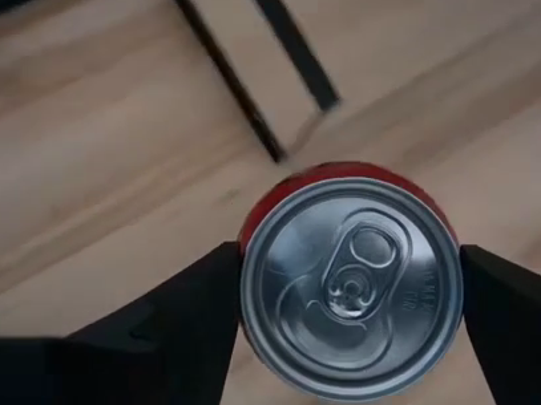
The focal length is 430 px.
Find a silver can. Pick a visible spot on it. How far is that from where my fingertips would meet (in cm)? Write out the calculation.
Where the fingertips would meet: pixel (360, 267), depth ≈ 11.0 cm
Silver can: pixel (351, 276), depth ≈ 10.2 cm
Forward = object depth - fingertip depth = 10.2 - 11.0 = -0.8 cm
Right of the fingertips ≈ -0.3 cm
Down from the fingertips ≈ 0.1 cm
Total distance = √(forward² + right² + down²) = √((-0.8)² + (-0.3)² + 0.1²) = 0.9 cm
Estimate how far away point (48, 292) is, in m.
0.30
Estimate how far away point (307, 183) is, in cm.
10.2
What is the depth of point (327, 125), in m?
0.31
